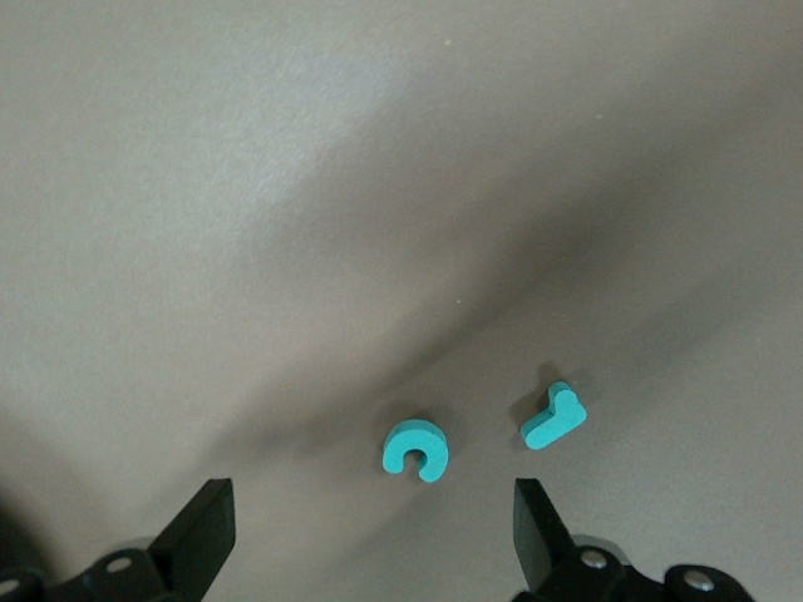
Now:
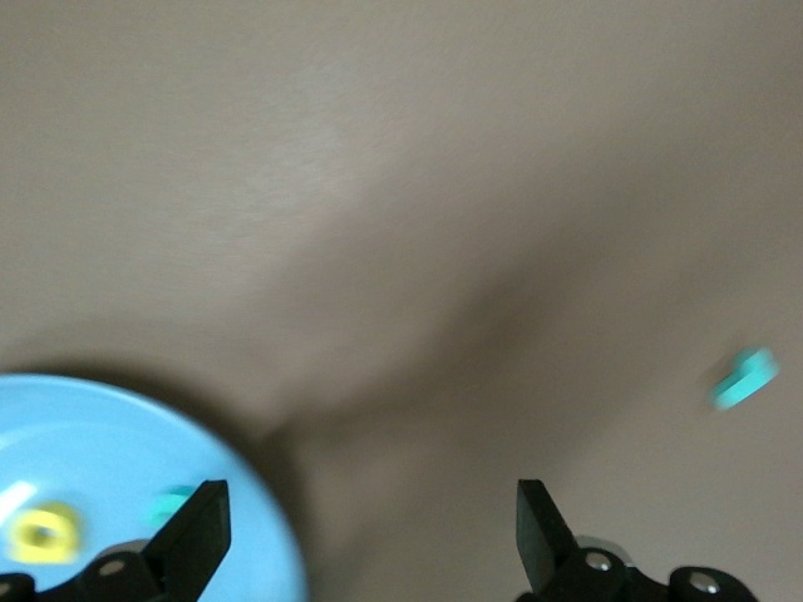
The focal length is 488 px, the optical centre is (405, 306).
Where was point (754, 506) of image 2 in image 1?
hidden
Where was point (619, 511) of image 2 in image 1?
[417, 557]
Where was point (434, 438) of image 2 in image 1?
[188, 480]
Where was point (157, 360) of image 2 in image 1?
out of view
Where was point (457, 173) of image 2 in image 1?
[169, 172]
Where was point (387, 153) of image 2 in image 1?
[75, 148]
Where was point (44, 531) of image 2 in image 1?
out of view
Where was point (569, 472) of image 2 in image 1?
[353, 517]
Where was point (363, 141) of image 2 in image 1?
[41, 132]
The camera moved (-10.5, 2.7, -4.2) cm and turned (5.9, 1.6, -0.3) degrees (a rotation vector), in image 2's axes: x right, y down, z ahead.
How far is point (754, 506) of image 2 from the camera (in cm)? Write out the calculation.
In image 1: hidden, so can't triangulate
Depth by eye ≈ 23.9 cm
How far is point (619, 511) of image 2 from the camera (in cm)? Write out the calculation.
In image 1: (417, 557)
Lens distortion: small
Without the rotation = (417, 557) rotated by (-5.9, -1.6, 0.3) degrees = (402, 624)
Shift in x = 402 - 619 = -217 px
Pixels from centre = 402 - 405 = -3 px
Depth = (focal length × move right - pixels from centre × move ahead) / shift = (488 × (-10.5) - (-3) × (-4.2)) / (-217) = (-5124 - 12.6) / (-217) = -5136.6 / (-217) = 23.7 cm
